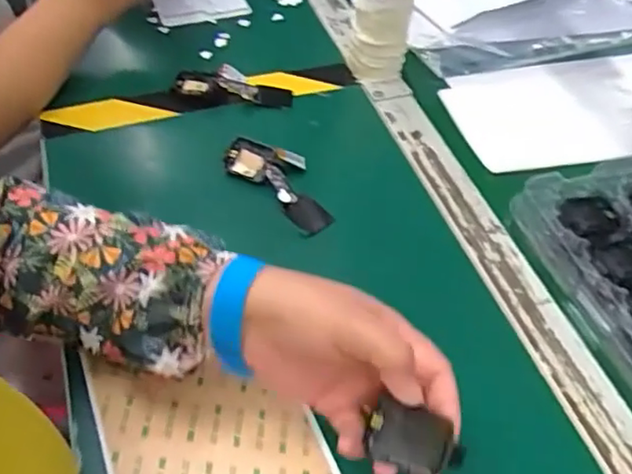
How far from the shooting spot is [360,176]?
53.5 cm

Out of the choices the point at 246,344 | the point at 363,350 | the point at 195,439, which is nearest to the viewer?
the point at 363,350

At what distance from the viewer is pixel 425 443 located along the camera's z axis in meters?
0.306

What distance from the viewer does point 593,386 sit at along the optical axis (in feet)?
1.369

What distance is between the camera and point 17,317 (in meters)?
0.374

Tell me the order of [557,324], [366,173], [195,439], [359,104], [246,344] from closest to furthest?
[246,344], [195,439], [557,324], [366,173], [359,104]

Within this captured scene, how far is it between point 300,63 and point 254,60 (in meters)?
0.048

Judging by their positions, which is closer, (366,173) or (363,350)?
(363,350)

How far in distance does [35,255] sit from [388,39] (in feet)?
1.240

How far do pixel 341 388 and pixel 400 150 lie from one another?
0.284m

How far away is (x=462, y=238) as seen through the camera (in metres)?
0.501

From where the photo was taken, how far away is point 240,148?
1.743 ft

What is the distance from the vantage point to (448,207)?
0.521 m

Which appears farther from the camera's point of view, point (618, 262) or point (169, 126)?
point (169, 126)

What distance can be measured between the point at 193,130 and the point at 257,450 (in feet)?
1.010

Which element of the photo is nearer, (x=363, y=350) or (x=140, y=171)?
(x=363, y=350)

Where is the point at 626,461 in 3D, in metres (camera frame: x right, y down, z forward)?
(0.192, 0.139, 0.387)

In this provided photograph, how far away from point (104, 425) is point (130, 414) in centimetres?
1.6

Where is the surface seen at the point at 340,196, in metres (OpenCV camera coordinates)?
(0.020, -0.034, 0.520)

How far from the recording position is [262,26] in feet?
2.289

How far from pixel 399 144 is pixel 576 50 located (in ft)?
0.860

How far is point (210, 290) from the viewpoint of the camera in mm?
344

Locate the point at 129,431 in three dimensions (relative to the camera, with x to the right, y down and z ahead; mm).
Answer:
(-114, 119, 383)
